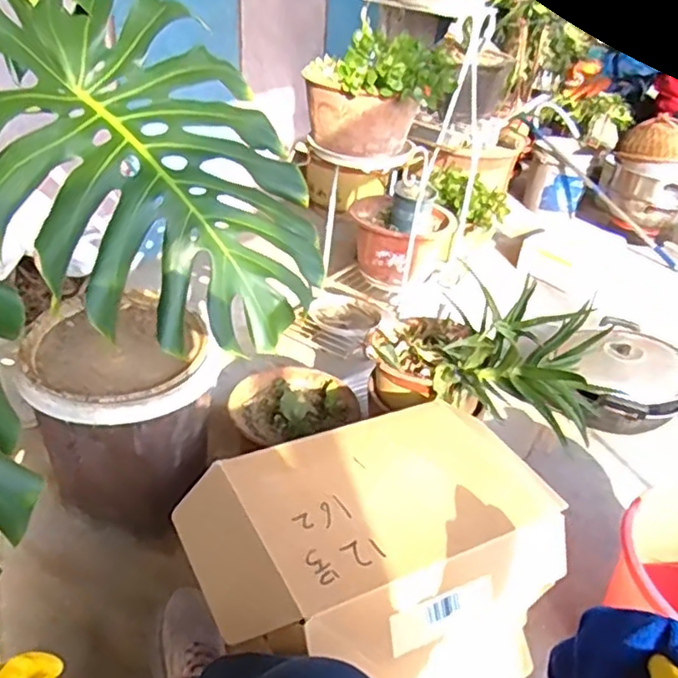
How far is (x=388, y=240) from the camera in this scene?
1624 mm

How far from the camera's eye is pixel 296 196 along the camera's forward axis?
0.873 metres

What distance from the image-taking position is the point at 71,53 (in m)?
0.731

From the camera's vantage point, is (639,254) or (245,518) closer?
(245,518)

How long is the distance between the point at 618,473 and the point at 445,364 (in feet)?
1.749

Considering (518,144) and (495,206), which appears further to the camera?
(518,144)

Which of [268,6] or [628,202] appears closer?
[268,6]

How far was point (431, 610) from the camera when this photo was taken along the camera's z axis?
0.697 meters

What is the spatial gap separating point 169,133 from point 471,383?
0.551 metres

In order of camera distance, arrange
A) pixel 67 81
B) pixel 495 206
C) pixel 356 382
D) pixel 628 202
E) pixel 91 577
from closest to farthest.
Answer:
1. pixel 67 81
2. pixel 91 577
3. pixel 356 382
4. pixel 495 206
5. pixel 628 202

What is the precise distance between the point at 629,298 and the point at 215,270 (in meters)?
1.602

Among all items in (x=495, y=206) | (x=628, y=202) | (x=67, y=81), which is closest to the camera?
(x=67, y=81)

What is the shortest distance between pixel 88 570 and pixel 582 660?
0.780 metres

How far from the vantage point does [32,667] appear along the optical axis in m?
0.495

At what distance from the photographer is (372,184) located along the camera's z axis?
7.234 ft

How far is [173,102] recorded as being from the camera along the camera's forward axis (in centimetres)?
76.6

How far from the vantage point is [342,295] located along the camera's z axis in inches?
67.41

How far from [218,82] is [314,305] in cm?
89.4

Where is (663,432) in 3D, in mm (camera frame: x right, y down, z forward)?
(707, 205, 1403)

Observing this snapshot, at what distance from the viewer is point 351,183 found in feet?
6.731

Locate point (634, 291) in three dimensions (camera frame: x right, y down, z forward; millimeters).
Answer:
(915, -146, 1989)

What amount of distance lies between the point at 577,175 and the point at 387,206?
1052mm

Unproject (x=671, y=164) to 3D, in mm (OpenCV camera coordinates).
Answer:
(1144, -601, 2212)
